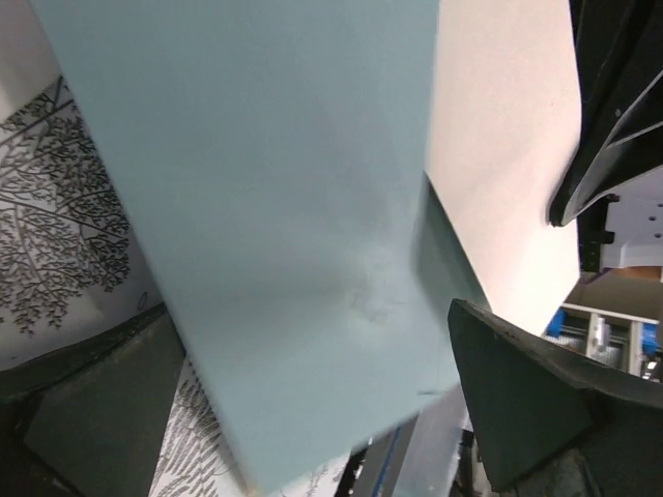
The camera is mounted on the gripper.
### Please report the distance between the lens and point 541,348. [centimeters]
9.8 cm

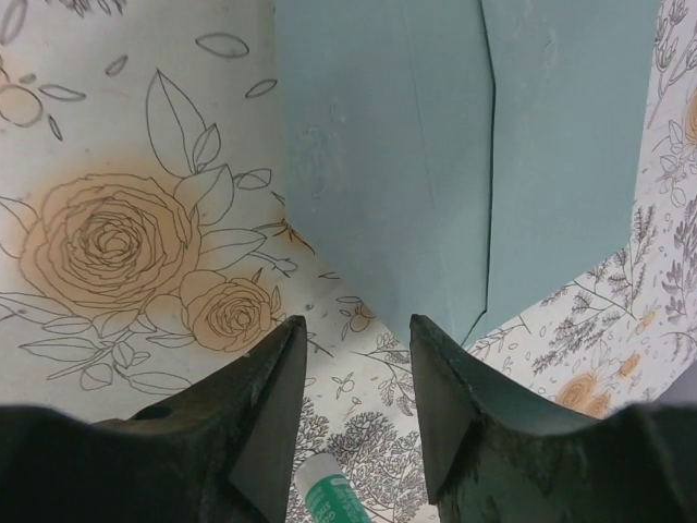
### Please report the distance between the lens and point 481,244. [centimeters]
18.7 cm

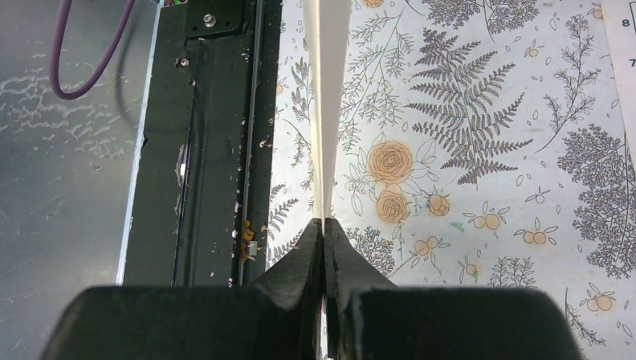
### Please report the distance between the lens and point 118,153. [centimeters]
38.8 cm

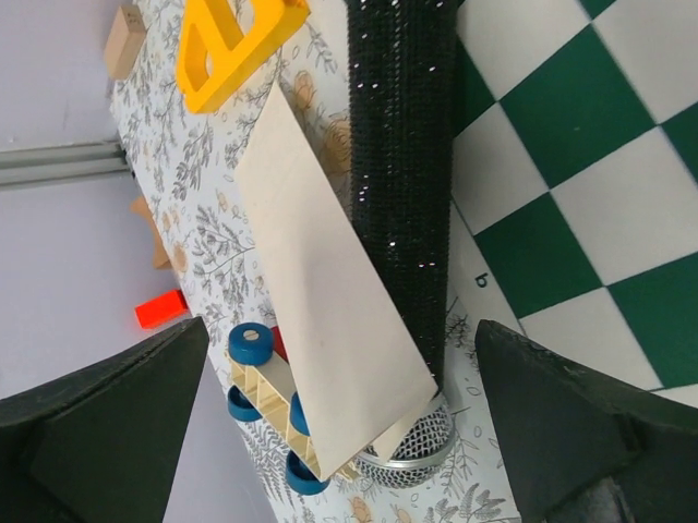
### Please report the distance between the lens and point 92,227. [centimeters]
52.3 cm

